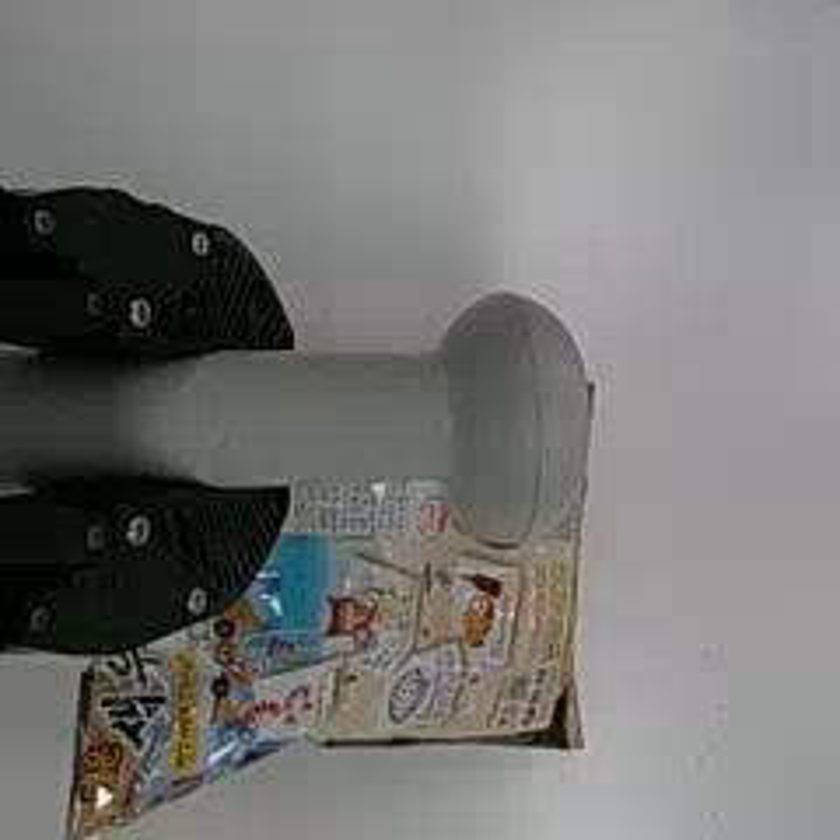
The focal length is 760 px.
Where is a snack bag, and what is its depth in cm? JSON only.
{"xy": [390, 638], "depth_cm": 26.6}
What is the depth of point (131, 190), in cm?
29.2
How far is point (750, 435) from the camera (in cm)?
48.5
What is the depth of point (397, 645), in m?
0.27
